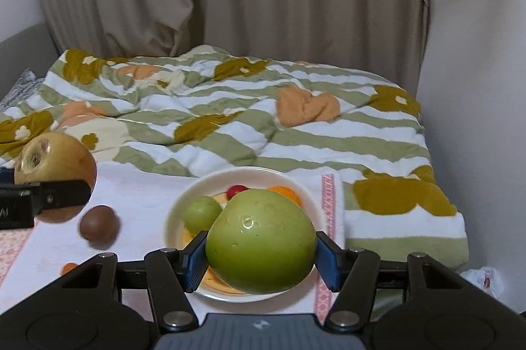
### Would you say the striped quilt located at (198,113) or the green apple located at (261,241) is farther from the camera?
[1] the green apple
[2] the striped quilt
[2] the striped quilt

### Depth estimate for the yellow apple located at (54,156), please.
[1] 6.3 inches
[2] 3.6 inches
[1] 6.3 inches

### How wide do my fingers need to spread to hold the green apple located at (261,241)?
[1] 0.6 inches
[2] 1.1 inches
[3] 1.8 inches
[3] 1.8 inches

